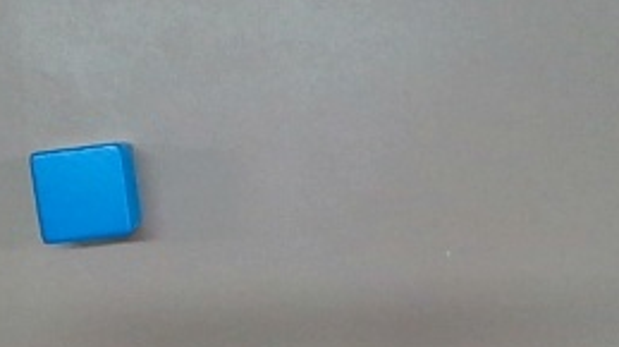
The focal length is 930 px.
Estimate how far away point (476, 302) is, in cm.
55.7
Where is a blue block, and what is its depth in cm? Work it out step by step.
Location: (84, 185)
Edges: (37, 200), (136, 187)
Size in the image = sqrt((136 - 37)**2 + (200 - 187)**2) = 100 px
Real size ~ 5.5 cm
Distance = focal length * real size / size in the image = 930 * 5.5 / 100 = 51.1 cm
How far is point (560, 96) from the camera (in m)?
0.533
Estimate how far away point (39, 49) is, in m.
0.531
